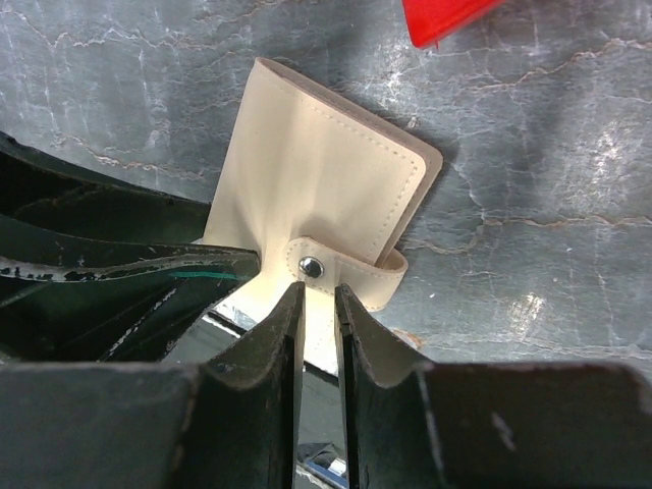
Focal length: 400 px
Measured at the fingertips, my distance to the card holder at pixel (324,182) is 4.1 centimetres.
